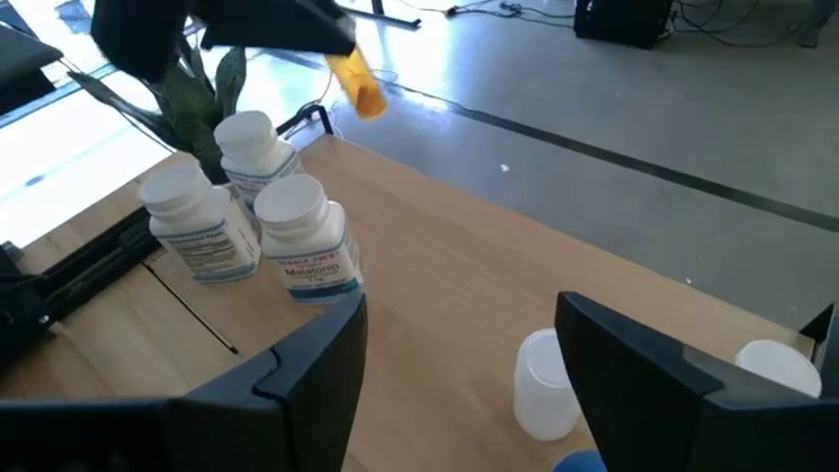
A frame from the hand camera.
What distance is there between the small orange bottle near (x=357, y=79) and the small white bottle near (x=544, y=386) in millimeters?

Between the small orange bottle near (x=357, y=79) and the small white bottle near (x=544, y=386), the distance is 213 millimetres.

Tell me the actual length of the small orange bottle near (x=357, y=79). Use millimeters.

Based on the photo, the length of the small orange bottle near (x=357, y=79) is estimated at 42 millimetres.

Tell me the width of the small orange bottle near (x=357, y=79) in the real world. Use millimeters.

The small orange bottle near (x=357, y=79) is approximately 21 millimetres in width.

distance camera the small orange bottle near (x=357, y=79)
Use millimeters.

The camera sees the small orange bottle near (x=357, y=79) at a depth of 274 millimetres.

